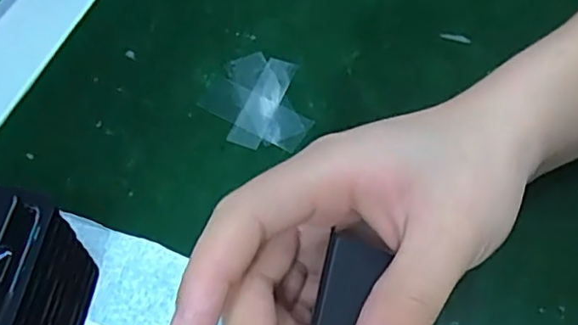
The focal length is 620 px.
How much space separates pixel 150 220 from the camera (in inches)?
10.63

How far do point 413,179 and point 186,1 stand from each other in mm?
206

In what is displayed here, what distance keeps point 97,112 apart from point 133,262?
3.28 inches

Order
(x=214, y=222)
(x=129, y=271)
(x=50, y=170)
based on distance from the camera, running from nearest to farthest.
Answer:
(x=214, y=222) → (x=129, y=271) → (x=50, y=170)

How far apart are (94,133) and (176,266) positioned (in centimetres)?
8.2

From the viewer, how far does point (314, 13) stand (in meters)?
0.33

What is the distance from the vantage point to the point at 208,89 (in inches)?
12.18

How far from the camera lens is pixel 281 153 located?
0.29m

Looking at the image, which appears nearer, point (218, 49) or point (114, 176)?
point (114, 176)

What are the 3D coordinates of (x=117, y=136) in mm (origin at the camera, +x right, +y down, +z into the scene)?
(-82, -13, 296)

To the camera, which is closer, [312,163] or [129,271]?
[312,163]

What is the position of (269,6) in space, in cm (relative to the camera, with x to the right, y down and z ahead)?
(-1.0, -8.6, 33.8)

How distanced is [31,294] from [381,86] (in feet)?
0.61

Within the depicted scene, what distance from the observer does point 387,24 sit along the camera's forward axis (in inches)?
13.01

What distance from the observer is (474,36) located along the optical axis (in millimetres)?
328

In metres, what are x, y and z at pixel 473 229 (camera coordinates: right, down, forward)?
(0.054, 0.020, 0.181)

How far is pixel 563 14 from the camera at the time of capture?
1.115 feet

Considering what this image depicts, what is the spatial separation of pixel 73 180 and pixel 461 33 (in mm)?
210

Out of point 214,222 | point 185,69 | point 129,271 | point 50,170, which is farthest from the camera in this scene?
point 185,69

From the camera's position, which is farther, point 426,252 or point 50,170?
point 50,170

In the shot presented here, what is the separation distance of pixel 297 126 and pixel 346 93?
3.2 centimetres

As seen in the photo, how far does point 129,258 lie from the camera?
261mm

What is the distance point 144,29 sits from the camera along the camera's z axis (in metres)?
0.33
